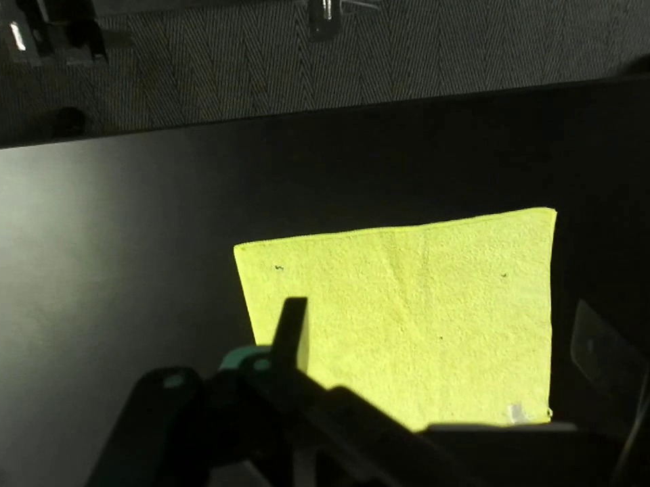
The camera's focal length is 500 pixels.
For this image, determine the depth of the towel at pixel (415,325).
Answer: Roughly 60.7cm.
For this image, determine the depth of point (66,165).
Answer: Roughly 51.5cm.
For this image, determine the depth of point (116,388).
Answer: Roughly 63.3cm.
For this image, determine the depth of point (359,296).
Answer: Roughly 58.8cm.
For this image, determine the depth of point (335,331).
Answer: Roughly 60.8cm.
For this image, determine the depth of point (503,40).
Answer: Roughly 111.1cm.
